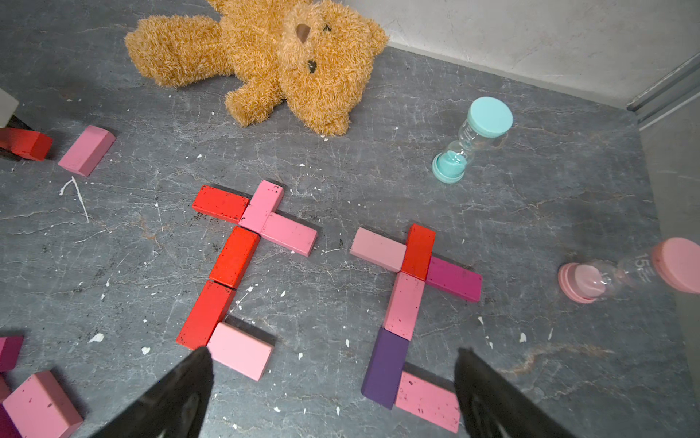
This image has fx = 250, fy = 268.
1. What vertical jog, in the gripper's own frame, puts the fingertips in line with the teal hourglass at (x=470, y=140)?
up by 3.9 centimetres
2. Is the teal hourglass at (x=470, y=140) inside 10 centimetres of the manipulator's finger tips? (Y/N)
N
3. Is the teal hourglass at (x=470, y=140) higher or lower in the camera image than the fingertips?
higher
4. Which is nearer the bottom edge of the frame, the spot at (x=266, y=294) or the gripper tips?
the gripper tips
